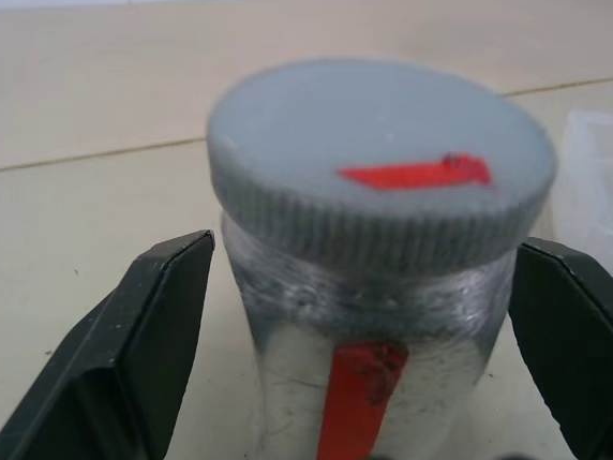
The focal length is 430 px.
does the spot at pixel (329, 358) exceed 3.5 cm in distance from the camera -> yes
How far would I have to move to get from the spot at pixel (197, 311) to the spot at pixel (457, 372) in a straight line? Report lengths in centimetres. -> 5.0 cm
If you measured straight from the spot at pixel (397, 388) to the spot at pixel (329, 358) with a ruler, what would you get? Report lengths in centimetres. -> 1.3 cm
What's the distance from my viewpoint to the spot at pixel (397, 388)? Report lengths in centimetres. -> 6.9 cm
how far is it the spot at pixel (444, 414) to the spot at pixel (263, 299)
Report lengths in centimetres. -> 5.0 cm
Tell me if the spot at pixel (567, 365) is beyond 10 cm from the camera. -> no
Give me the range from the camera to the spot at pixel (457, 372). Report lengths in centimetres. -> 7.5 cm
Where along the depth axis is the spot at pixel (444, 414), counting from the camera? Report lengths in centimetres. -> 8.8 cm
